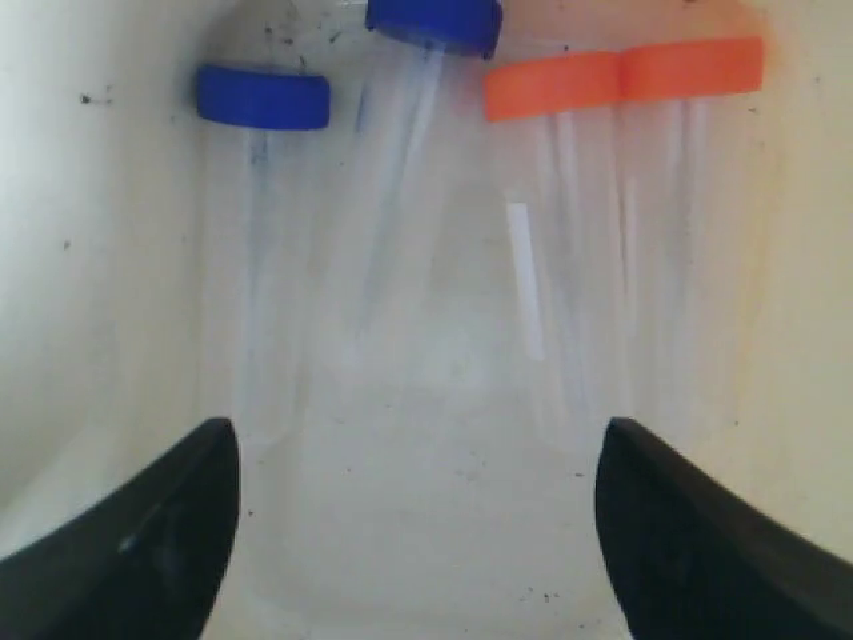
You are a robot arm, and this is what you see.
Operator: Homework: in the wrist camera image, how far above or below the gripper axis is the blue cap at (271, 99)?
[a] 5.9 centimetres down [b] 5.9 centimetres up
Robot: b
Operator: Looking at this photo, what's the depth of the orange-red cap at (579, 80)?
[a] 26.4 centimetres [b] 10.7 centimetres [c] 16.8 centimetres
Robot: c
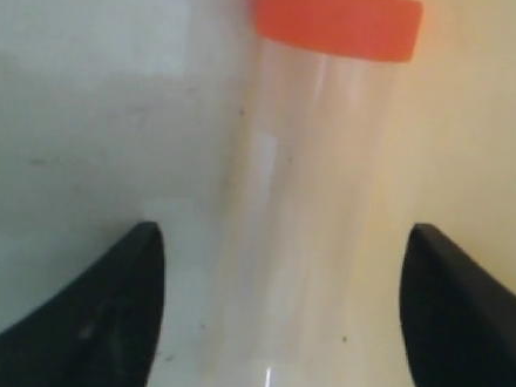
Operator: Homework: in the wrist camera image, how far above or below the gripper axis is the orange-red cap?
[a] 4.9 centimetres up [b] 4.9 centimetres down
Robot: a
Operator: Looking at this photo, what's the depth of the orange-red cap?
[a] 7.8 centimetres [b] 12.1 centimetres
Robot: b
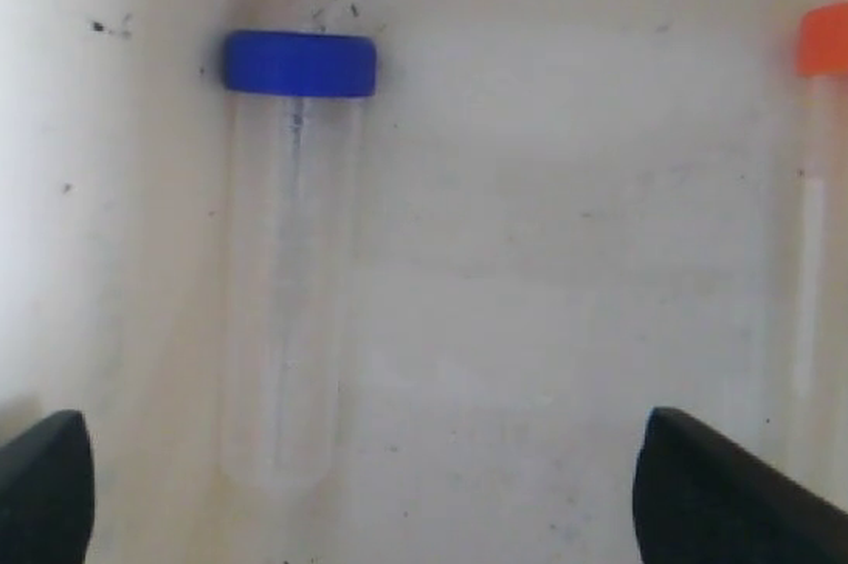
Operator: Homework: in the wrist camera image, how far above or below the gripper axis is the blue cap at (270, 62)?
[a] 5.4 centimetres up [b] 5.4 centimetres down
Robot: a
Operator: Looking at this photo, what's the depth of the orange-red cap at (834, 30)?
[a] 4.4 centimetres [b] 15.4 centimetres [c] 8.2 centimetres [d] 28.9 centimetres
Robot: b
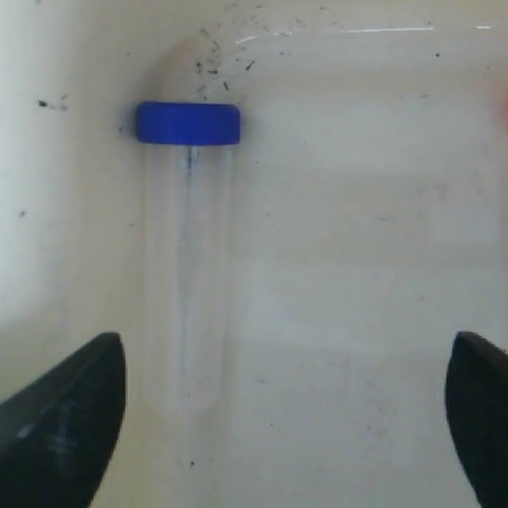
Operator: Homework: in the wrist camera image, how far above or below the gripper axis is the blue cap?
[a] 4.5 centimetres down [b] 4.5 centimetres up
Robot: b
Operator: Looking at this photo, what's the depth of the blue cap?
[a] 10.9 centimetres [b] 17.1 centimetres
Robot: b
